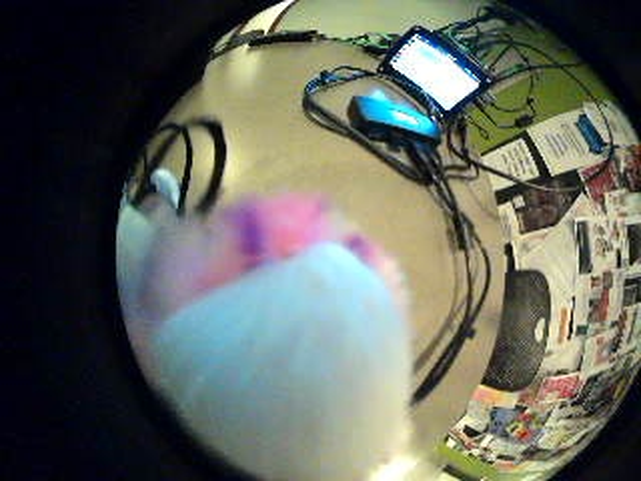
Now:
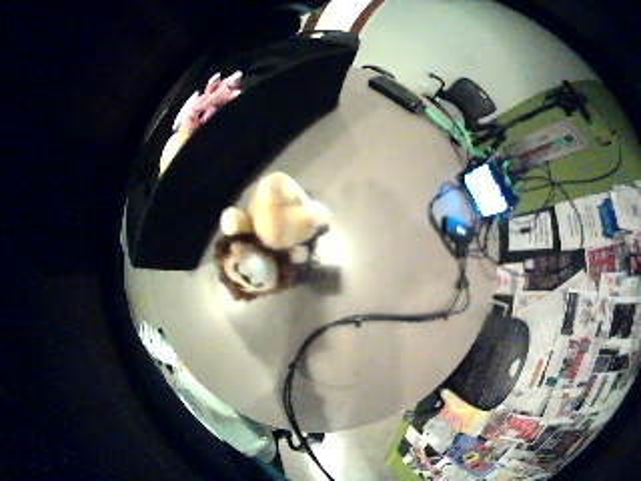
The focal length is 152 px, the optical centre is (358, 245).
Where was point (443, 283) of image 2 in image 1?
[405, 242]
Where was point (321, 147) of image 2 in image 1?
out of view
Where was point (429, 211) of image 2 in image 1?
[314, 96]
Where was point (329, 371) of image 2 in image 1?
out of view
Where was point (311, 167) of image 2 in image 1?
out of view
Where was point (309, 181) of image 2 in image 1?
out of view
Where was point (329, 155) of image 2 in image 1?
out of view
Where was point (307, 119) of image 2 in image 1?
out of view
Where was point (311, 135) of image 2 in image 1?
out of view
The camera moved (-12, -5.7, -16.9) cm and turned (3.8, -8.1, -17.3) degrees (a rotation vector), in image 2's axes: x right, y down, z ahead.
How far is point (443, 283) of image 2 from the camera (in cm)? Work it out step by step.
Same point in image 1: (405, 242)
Lens distortion: too large to triangulate
Depth by eye ≈ 26.4 cm
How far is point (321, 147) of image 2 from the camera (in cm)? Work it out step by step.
Same point in image 1: out of view, so can't triangulate
Depth by eye ≈ 21.9 cm
